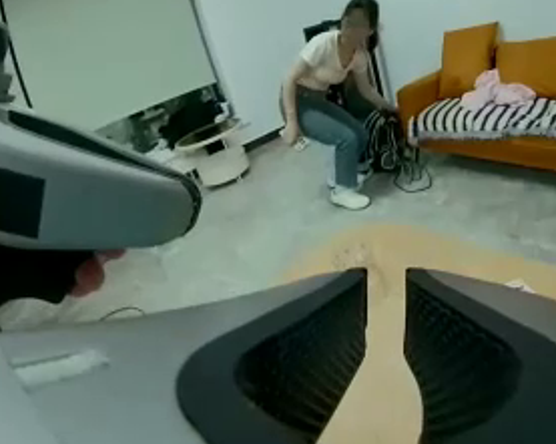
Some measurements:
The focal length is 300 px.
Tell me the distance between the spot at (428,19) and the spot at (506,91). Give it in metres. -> 0.943 metres
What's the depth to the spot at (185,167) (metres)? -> 3.057 metres
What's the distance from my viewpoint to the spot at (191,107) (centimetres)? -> 310.1 centimetres
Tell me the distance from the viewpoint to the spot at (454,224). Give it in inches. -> 50.0 inches
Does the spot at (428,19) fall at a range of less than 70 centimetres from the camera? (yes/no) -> no
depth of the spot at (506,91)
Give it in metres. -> 1.118 metres
